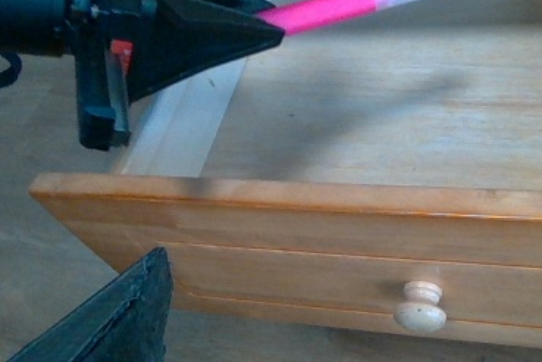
required jaw opening for the round pale knob = 19 mm.
